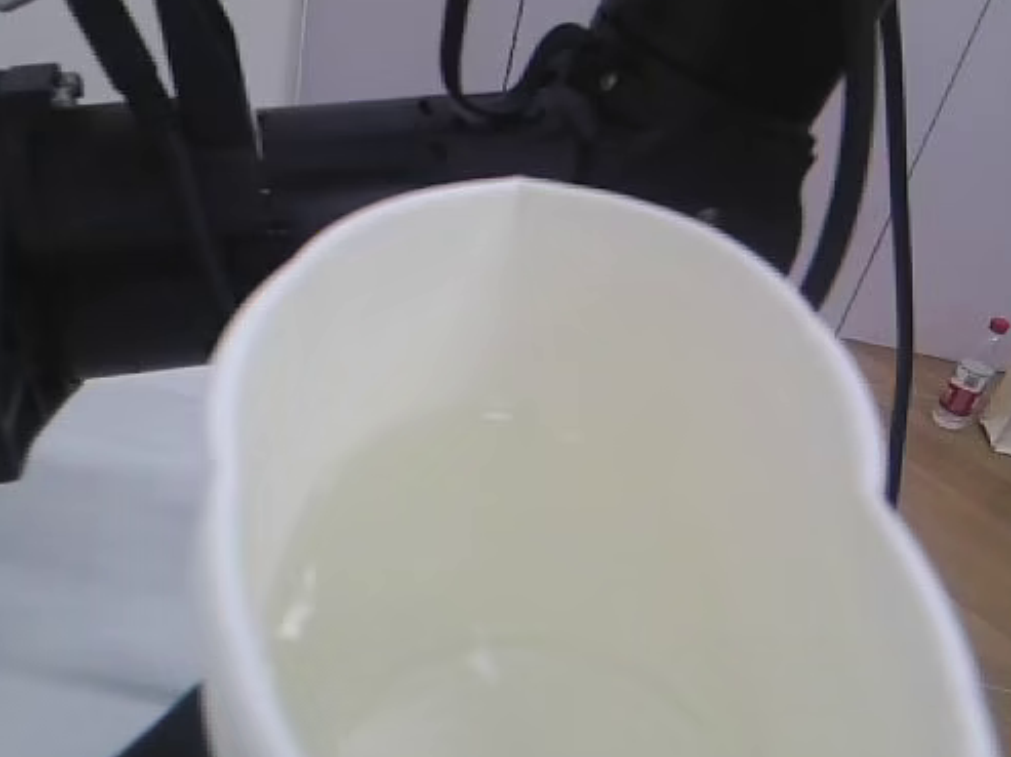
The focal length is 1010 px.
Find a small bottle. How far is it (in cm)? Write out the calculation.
Position in the image: (960, 399)
Edges: (947, 427), (1002, 317)
Span in the image = √((1002 - 947)² + (427 - 317)²) = 123 px
Physical span ≈ 24.0 cm
Distance = focal length × physical span / span in the image = 1010 × 24.0 / 123 = 197.1 cm
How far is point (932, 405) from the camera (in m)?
2.10
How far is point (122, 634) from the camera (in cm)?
25.2
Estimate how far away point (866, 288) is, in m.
2.15
